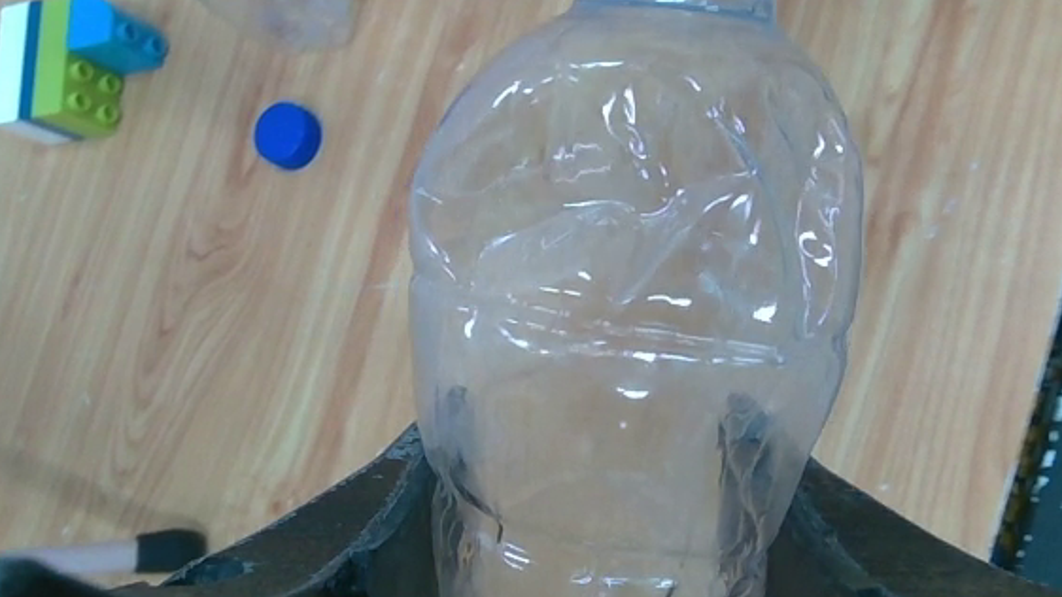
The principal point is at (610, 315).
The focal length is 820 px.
**so where's the bottle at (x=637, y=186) relative to the camera? x, y, z please, in inches, axes x right, y down, z forward.**
(0.1, -0.5, 3.4)

